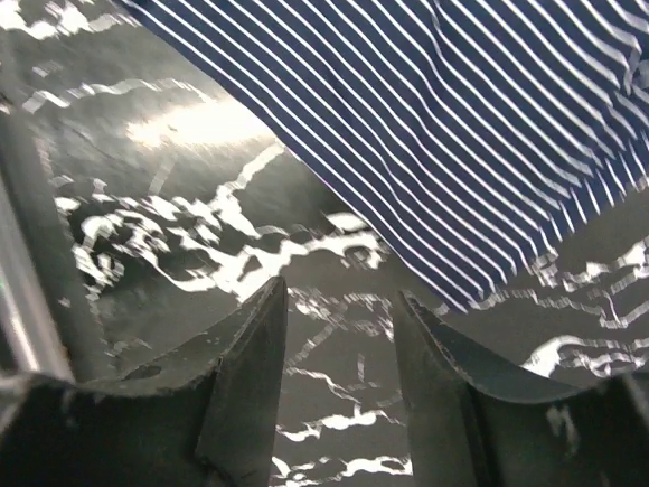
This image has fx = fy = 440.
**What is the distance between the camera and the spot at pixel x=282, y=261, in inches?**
Depth: 8.6 in.

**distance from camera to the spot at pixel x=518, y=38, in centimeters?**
Around 17.8 cm.

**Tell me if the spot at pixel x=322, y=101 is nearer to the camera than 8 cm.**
No.

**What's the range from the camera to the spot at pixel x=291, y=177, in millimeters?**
Looks like 206 mm.

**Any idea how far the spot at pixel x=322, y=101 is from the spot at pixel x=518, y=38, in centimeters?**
Looks like 8.6 cm.

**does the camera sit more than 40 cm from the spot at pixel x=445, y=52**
No.

